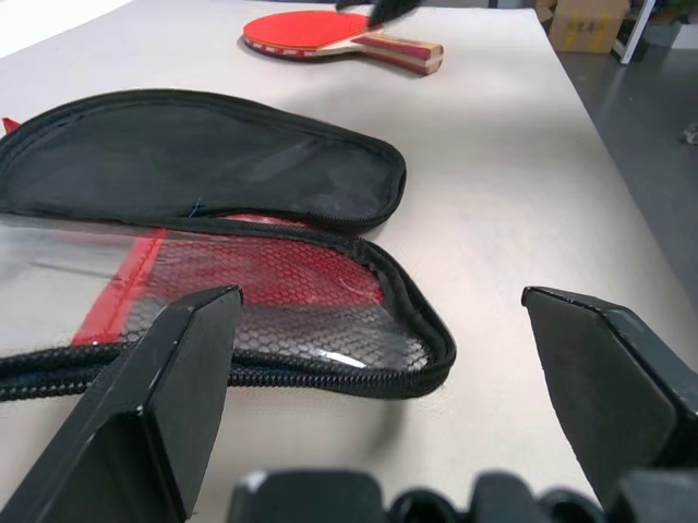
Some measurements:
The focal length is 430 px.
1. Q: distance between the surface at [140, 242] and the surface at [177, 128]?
149 mm
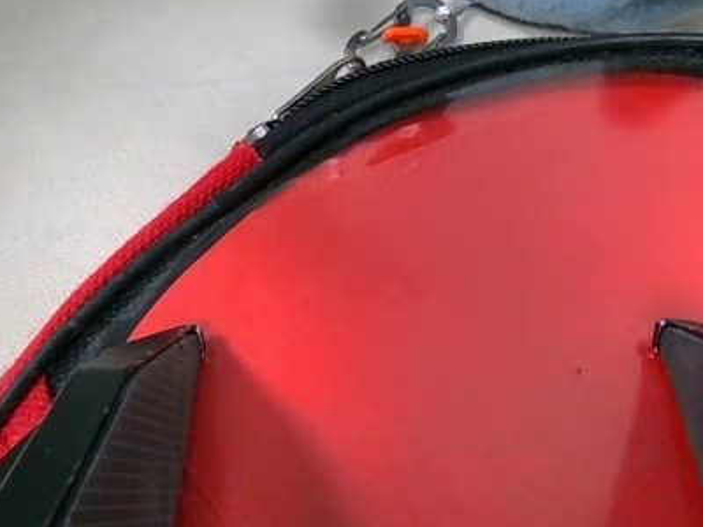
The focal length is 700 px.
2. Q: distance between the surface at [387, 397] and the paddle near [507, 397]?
17 mm
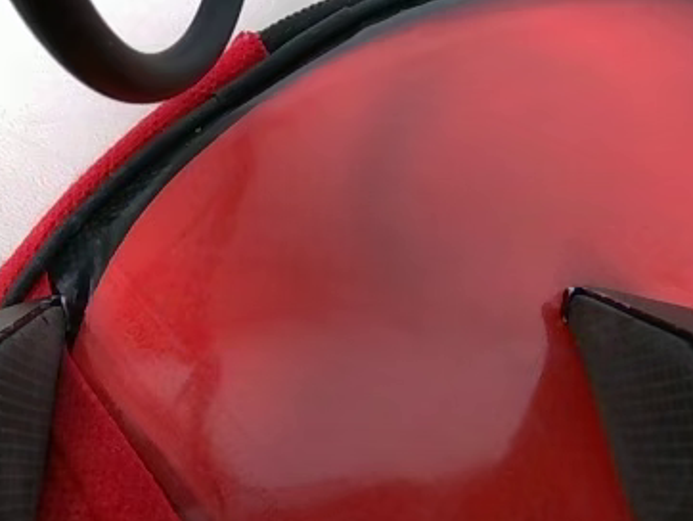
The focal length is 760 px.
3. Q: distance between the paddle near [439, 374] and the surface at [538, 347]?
15 mm
